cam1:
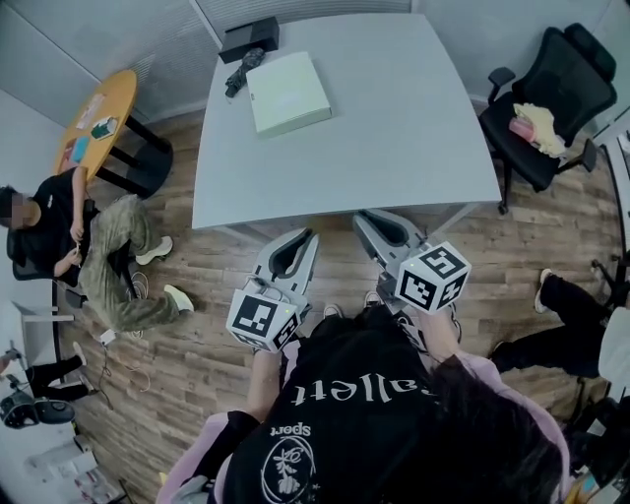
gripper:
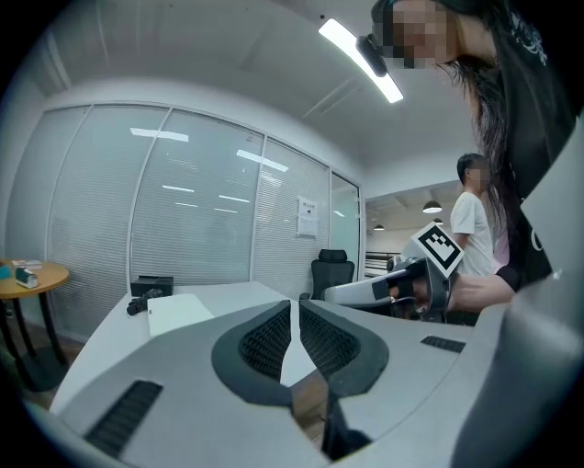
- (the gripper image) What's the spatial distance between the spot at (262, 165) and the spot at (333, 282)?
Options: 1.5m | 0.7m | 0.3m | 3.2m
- 1.5m
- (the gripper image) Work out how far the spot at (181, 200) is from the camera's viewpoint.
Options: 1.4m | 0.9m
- 0.9m
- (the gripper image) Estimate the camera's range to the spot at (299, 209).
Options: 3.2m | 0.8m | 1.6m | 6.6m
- 1.6m
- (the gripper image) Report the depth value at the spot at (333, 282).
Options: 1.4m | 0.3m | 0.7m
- 1.4m
